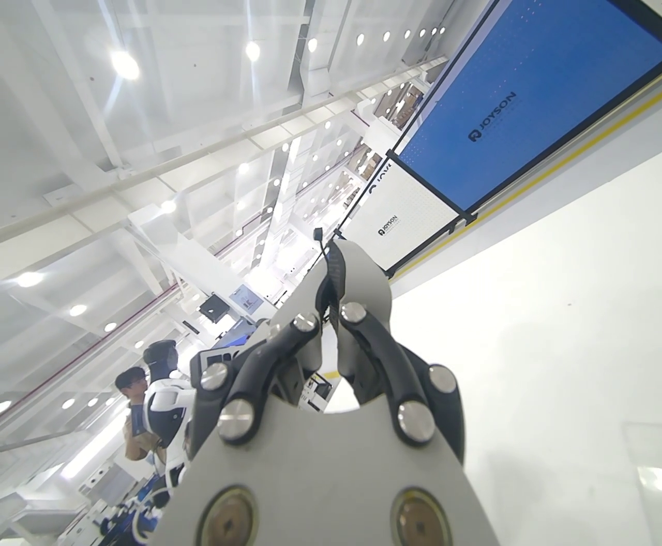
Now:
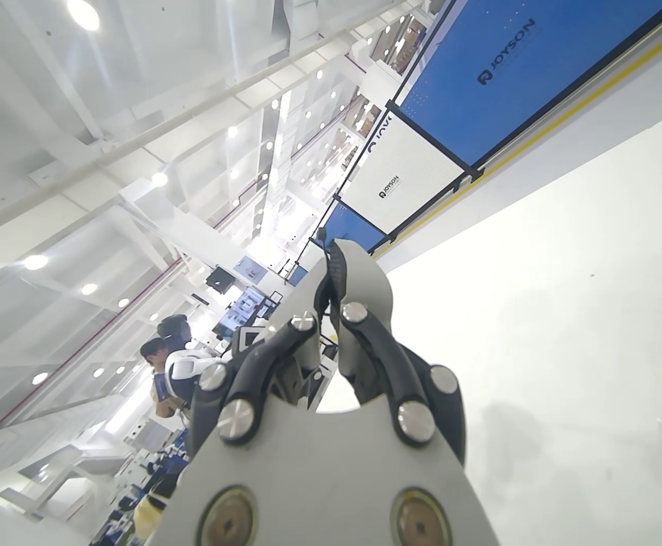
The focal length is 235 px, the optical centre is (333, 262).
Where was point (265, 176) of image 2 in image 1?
[269, 209]
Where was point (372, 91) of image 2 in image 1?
[374, 141]
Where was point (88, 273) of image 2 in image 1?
[80, 294]
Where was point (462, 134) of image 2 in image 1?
[456, 182]
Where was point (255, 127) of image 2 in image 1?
[265, 166]
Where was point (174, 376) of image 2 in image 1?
[153, 407]
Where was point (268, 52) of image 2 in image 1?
[283, 104]
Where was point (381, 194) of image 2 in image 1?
[380, 232]
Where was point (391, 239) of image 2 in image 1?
[389, 275]
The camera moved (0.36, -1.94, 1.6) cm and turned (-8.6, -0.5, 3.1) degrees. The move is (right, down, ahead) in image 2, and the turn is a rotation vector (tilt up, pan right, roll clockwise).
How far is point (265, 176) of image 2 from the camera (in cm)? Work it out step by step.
Same point in image 1: (269, 209)
Lens distortion: small
Without the rotation = (269, 209) rotated by (8.6, 0.5, -3.1) degrees = (264, 174)
Parallax in y = 174 − 176 = -2 px, too small to triangulate
Depth by eye ≈ 655.0 cm
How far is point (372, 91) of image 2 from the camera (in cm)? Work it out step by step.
Same point in image 1: (374, 141)
Lens distortion: small
Without the rotation = (374, 141) rotated by (8.6, 0.5, -3.1) degrees = (372, 90)
Parallax in y = 90 − 91 = -1 px, too small to triangulate
Depth by eye ≈ 586.2 cm
